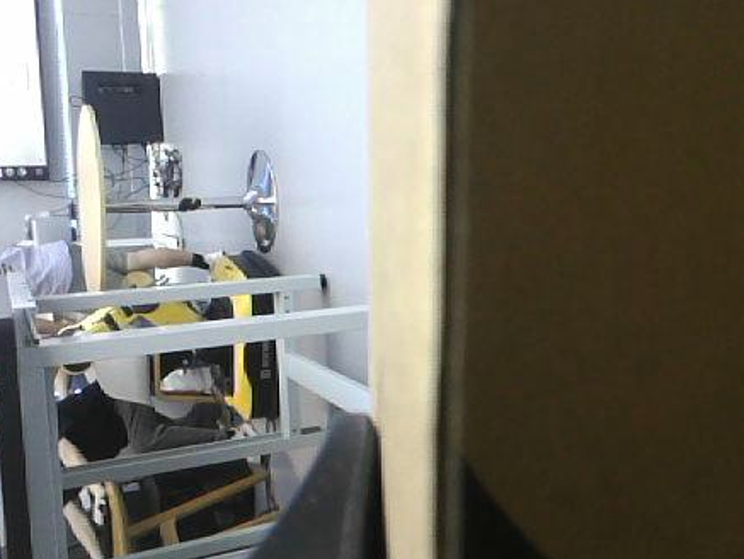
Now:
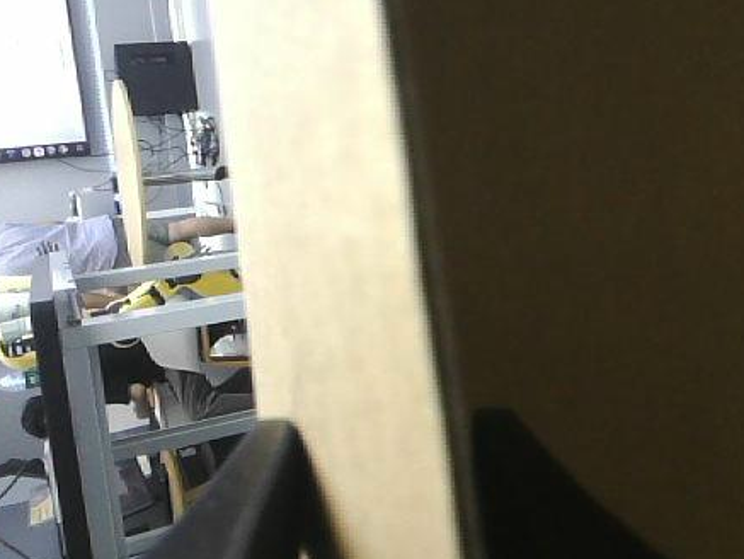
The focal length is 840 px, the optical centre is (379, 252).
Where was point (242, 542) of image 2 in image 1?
on the gripper
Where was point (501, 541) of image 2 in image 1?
on the gripper
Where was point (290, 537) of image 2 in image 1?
on the gripper
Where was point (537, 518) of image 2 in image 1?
on the gripper
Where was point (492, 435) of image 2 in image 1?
on the gripper
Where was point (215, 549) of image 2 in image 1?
on the gripper
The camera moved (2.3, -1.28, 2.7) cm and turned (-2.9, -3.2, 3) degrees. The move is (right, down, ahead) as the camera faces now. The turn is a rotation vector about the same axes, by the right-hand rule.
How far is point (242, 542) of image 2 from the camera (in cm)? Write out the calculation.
In image 1: it moves with the camera, so can't triangulate
Depth ≈ 8.3 cm
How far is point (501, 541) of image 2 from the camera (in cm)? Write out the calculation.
In image 1: it moves with the camera, so can't triangulate
Depth ≈ 9.5 cm
